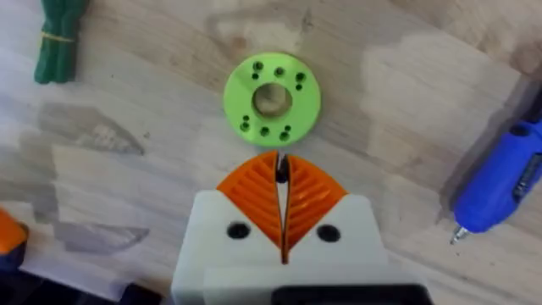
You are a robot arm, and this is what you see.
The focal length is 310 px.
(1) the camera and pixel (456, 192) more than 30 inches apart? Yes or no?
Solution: no
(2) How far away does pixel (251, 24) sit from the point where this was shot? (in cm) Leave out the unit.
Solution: 27.6
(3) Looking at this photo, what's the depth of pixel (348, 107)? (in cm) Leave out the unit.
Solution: 30.3
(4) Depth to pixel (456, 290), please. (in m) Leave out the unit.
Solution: 0.389
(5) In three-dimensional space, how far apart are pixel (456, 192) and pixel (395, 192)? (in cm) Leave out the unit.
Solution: 6.6
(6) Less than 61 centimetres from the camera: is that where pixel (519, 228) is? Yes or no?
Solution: yes
